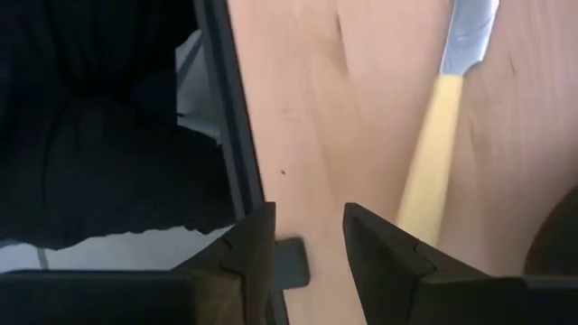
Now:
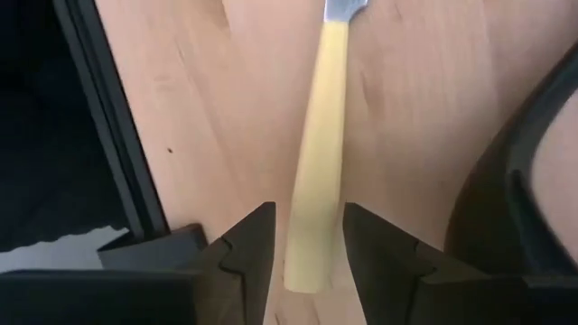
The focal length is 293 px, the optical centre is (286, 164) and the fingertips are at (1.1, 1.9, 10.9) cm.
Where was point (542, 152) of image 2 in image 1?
out of view
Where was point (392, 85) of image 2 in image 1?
[500, 133]
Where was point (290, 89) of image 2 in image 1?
[399, 129]
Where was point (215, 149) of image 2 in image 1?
[322, 172]
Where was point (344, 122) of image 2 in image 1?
[452, 157]
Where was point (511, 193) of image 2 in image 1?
out of view
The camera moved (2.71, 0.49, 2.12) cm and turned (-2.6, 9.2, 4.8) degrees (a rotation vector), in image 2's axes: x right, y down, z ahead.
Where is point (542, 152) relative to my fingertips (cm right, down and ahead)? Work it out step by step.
Same point in image 1: out of view, so can't triangulate
Depth ≈ 10.7 cm
Right of the camera ≈ 9.5 cm
Down from the camera ≈ -0.5 cm
From the fingertips = (right, down, depth) − fingertips = (9.5, -0.5, 10.7) − (1.1, 1.9, 10.9) = (8.4, -2.4, -0.2) cm
Would the fingertips close on that exact spot? no
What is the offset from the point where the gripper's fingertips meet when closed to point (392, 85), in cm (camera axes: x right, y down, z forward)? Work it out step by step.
Same point in image 1: (500, 133)
Lens distortion: small
With the camera's turn undone = (500, 133) rotated by (2.6, -9.2, -4.8) degrees = (433, 109)
Parallax in x = 433 − 392 = 41 px
Pixels from centre = 433 − 286 = 147 px
Depth = (focal length × move right − pixels from centre × move ahead) ÷ parallax = (293 × 2.71 − 147 × 2.12) ÷ 41 = (794.03 − 311.64) ÷ 41 = 482.39 ÷ 41 = 11.8 cm
Right of the camera = (x − centre x) × depth ÷ focal length = (392 − 286) × 11.8 ÷ 293 = 4.3 cm
Down from the camera = (y − centre y) × depth ÷ focal length = (85 − 164) × 11.8 ÷ 293 = -3.2 cm
From the fingertips = (right, down, depth) − fingertips = (4.3, -3.2, 11.8) − (1.1, 1.9, 10.9) = (3.2, -5.1, 0.9) cm
Would the fingertips close on that exact spot? no
